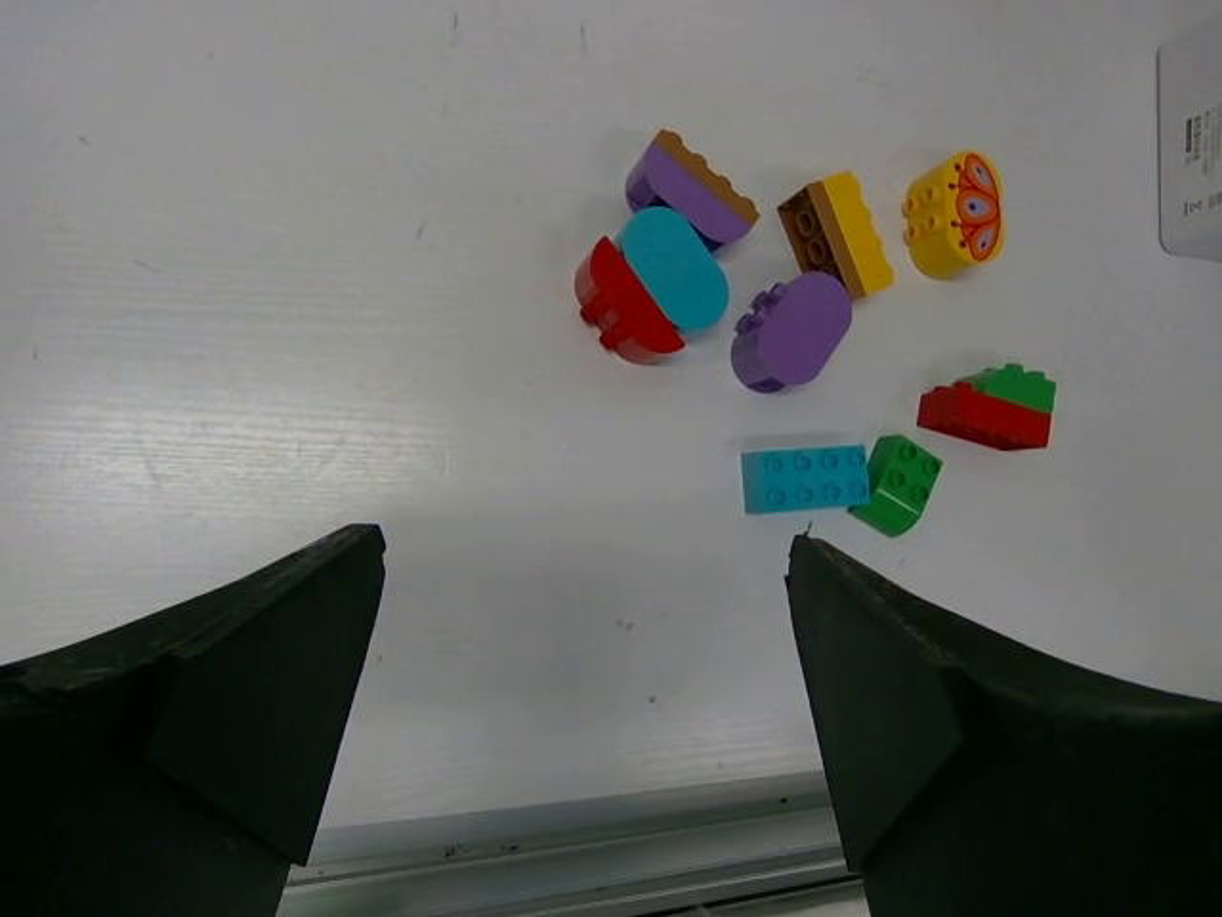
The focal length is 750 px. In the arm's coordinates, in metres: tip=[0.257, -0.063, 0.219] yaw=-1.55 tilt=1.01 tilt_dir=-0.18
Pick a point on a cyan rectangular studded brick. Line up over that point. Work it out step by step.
Cyan rectangular studded brick: at (783, 478)
Where the gripper would land: (464, 542)
Gap right in the image ≈ 0.155 m
Gap up in the image ≈ 0.033 m
Image right, in the arm's axes = (cos(yaw), sin(yaw)) = (cos(-1.55), sin(-1.55)) = (0.021, -1.000)
Image up, in the arm's axes = (-sin(yaw), cos(yaw)) = (1.000, 0.021)
Move = gap right · image right + gap up · image up = 0.155 · (0.021, -1.000) + 0.033 · (1.000, 0.021) = (0.036, -0.154) m
Target = tip + move = (0.257, -0.063) + (0.036, -0.154) = (0.293, -0.217) m
Length of the move = √(0.036² + (-0.154)²) = 0.158 m
Lined up before moving (within 0.02 m)? 0.158 ≥ 0.02, so no
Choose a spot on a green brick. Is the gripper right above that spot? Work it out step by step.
Green brick: at (905, 469)
Where the gripper would land: (464, 542)
Gap right in the image ≈ 0.228 m
Gap up in the image ≈ 0.040 m
Image right, in the arm's axes = (cos(yaw), sin(yaw)) = (cos(-1.55), sin(-1.55)) = (0.021, -1.000)
Image up, in the arm's axes = (-sin(yaw), cos(yaw)) = (1.000, 0.021)
Move = gap right · image right + gap up · image up = 0.228 · (0.021, -1.000) + 0.040 · (1.000, 0.021) = (0.045, -0.227) m
Target = tip + move = (0.257, -0.063) + (0.045, -0.227) = (0.302, -0.290) m
Length of the move = √(0.045² + (-0.227)²) = 0.231 m
Lined up (within 0.02 m)? 0.231 ≥ 0.02, so no
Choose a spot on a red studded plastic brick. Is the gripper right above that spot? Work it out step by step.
Red studded plastic brick: at (957, 411)
Where the gripper would land: (464, 542)
Gap right in the image ≈ 0.253 m
Gap up in the image ≈ 0.071 m
Image right, in the arm's axes = (cos(yaw), sin(yaw)) = (cos(-1.55), sin(-1.55)) = (0.021, -1.000)
Image up, in the arm's axes = (-sin(yaw), cos(yaw)) = (1.000, 0.021)
Move = gap right · image right + gap up · image up = 0.253 · (0.021, -1.000) + 0.071 · (1.000, 0.021) = (0.076, -0.252) m
Target = tip + move = (0.257, -0.063) + (0.076, -0.252) = (0.333, -0.315) m
Length of the move = √(0.076² + (-0.252)²) = 0.263 m
Lined up (within 0.02 m)? 0.263 ≥ 0.02, so no
